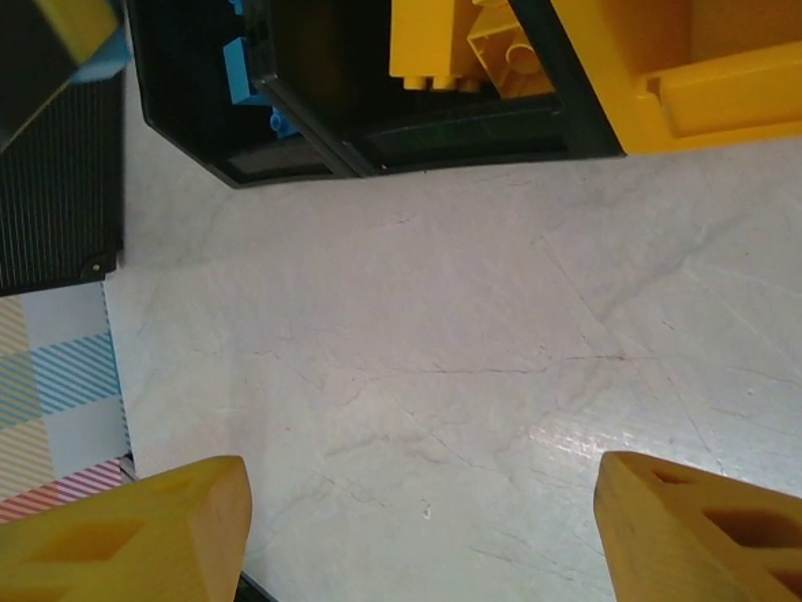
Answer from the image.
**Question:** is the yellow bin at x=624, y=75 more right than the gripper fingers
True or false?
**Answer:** true

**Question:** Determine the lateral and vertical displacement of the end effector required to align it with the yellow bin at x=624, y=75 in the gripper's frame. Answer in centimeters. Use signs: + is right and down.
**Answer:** [5, -6]

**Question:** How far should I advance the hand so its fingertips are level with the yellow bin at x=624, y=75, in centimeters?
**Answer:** 8

